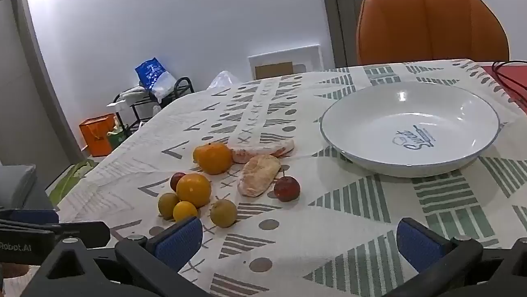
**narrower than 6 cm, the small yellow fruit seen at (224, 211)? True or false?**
true

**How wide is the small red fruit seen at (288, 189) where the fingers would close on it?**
about 2.6 cm

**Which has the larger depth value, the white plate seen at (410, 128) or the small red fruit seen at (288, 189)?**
the white plate

